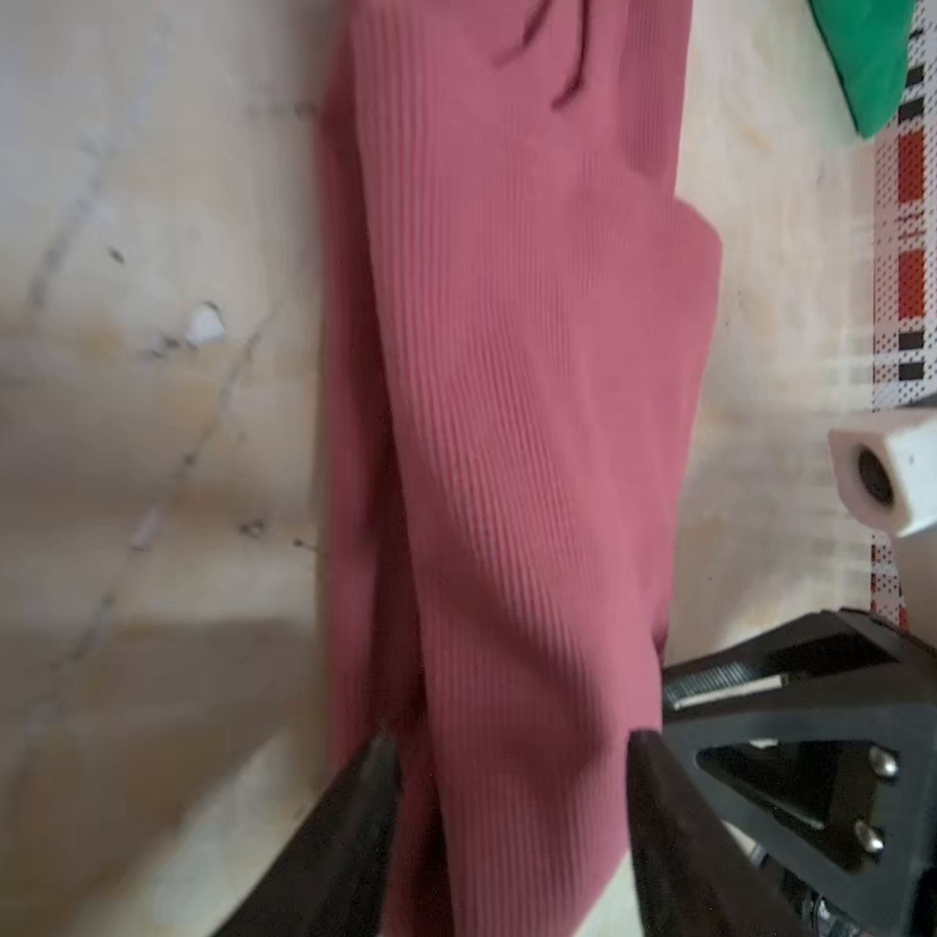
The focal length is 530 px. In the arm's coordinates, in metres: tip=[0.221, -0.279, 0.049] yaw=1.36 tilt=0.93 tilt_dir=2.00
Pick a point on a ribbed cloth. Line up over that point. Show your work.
Ribbed cloth: at (524, 275)
Going straight down, the gripper lands at: (448, 739)
Gap right in the picture ≈ 0.014 m
Gap up in the picture ≈ 0.090 m
Picture right, in the arm's axes = (cos(yaw), sin(yaw)) = (cos(1.36), sin(1.36)) = (0.209, 0.978)
Picture up, in the arm's axes = (-sin(yaw), cos(yaw)) = (-0.978, 0.209)
Move = gap right * picture right + gap up * picture up = 0.014 * (0.209, 0.978) + 0.090 * (-0.978, 0.209) = (-0.085, 0.033) m
New position = tip + move = (0.221, -0.279) + (-0.085, 0.033) = (0.136, -0.246) m
Length of the move = sqrt((-0.085)^2 + 0.033^2) = 0.091 m
Lined up before the move (within 0.02 m)? 0.091 >= 0.02, so no
